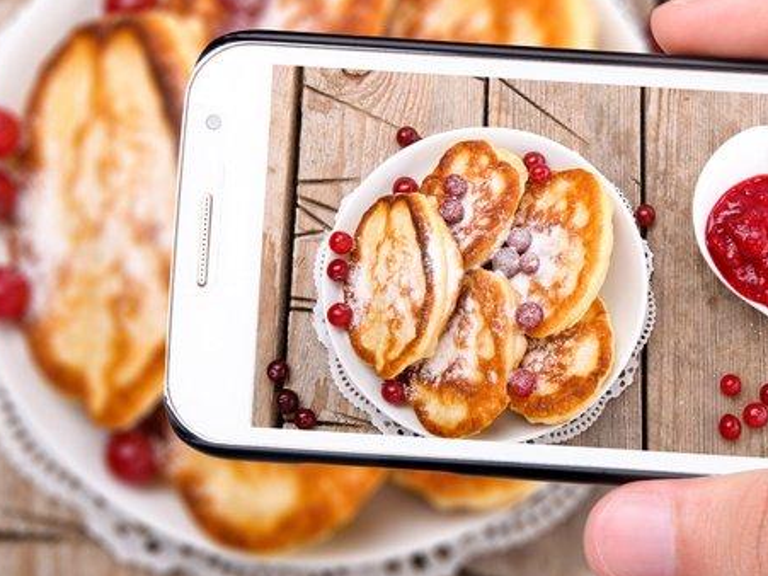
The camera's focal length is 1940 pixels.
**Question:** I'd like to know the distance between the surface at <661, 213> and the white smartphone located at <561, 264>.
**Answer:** around 0.9 inches

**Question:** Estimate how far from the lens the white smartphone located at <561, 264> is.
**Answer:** around 14.0 inches

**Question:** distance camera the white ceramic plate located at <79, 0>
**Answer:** around 17.4 inches

